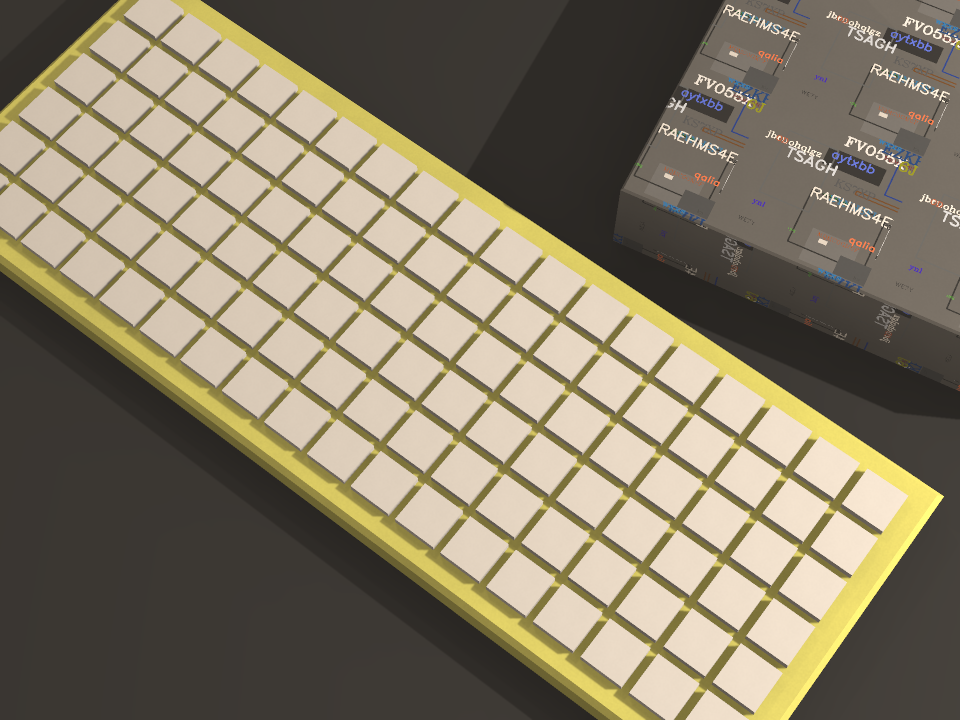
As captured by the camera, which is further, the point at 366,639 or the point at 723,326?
the point at 723,326

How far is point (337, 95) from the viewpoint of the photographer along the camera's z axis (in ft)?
2.107

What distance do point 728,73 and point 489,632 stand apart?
0.219 meters

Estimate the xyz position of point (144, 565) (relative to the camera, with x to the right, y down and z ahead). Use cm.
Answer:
(-11.3, 6.9, 57.8)

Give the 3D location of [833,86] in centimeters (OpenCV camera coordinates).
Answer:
(12.7, -9.8, 61.7)

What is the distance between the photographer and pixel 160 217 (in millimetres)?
617

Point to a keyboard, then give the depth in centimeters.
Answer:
(444,374), 59.4 centimeters

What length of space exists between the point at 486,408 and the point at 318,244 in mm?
86

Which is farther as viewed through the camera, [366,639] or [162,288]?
[162,288]

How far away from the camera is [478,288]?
23.80 inches

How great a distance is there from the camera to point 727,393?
1.929ft

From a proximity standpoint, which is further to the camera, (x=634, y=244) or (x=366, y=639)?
(x=634, y=244)

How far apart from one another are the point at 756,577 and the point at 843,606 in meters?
0.029

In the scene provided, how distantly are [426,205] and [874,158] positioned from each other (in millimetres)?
159

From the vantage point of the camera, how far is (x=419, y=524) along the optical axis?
22.33 inches

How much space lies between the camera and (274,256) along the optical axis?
0.613m

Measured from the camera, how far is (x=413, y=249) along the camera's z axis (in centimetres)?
61.5

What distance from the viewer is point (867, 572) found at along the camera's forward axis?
1.850ft
